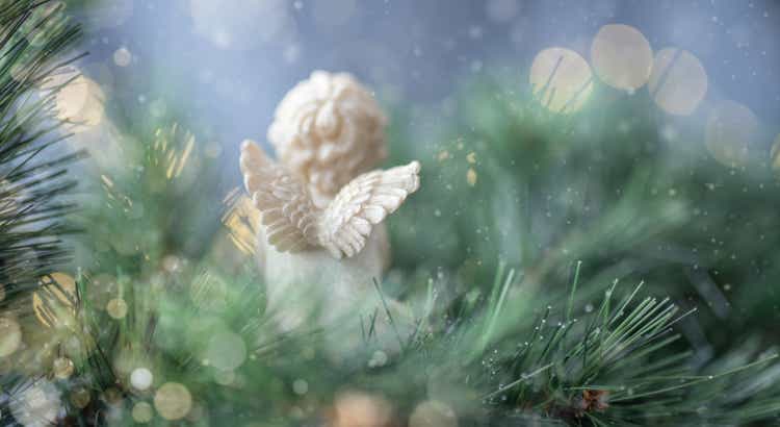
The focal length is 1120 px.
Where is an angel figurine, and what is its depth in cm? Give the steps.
Position in the image: (326, 202)
Edges: (321, 321), (328, 73)
Apparent span = √((328 - 321)² + (321 - 73)²) = 248 px
Real span ≈ 5.8 cm
Depth = focal length · real span / apparent span = 1120 · 5.8 / 248 = 26.2 cm
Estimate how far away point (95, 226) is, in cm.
22.5
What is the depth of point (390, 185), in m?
0.249
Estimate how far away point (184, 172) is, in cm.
24.1
